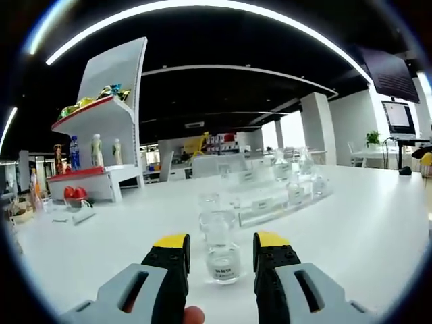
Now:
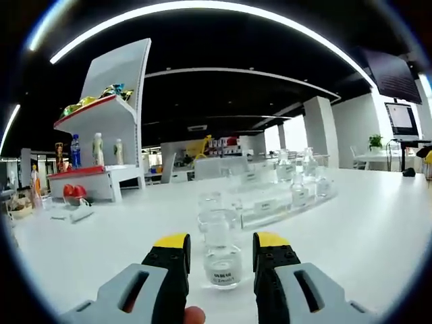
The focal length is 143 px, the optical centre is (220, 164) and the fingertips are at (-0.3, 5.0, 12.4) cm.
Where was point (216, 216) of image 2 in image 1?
[216, 218]
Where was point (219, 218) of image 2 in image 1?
[219, 219]
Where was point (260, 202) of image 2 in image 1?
[258, 201]
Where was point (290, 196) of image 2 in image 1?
[286, 195]
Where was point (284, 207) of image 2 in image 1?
[280, 205]
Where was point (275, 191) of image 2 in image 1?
[271, 189]
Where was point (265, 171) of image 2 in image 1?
[262, 170]
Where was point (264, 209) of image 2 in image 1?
[261, 208]
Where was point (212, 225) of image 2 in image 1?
[213, 226]
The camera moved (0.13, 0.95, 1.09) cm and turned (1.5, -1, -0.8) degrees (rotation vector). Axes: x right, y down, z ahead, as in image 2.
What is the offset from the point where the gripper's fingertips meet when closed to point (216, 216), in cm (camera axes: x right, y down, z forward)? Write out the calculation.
Same point in image 1: (216, 218)
Lens distortion: small
Corrected for the turn = (216, 218) rotated by (-1.5, 1, 0.8) degrees = (218, 222)
Parallax in y = 222 - 216 = 6 px, too small to triangulate
Estimated depth ≈ 13.6 cm
Right of the camera ≈ -0.4 cm
Down from the camera ≈ 5.2 cm
Offset = (right, down, depth) - fingertips = (-0.4, 5.2, 13.6) - (-0.3, 5.0, 12.4) = (-0.1, 0.2, 1.2) cm
Between the fingers? maybe
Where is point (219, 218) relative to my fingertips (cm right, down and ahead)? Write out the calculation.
Same point in image 1: (219, 219)
Lens distortion: small
Corrected for the turn = (219, 219) rotated by (-1.5, 1, 0.8) degrees = (221, 223)
Parallax in y = 223 - 218 = 5 px, too small to triangulate
Estimated depth ≈ 13.4 cm
Right of the camera ≈ -0.1 cm
Down from the camera ≈ 5.3 cm
Offset = (right, down, depth) - fingertips = (-0.1, 5.3, 13.4) - (-0.3, 5.0, 12.4) = (0.2, 0.3, 1.0) cm
Between the fingers? maybe
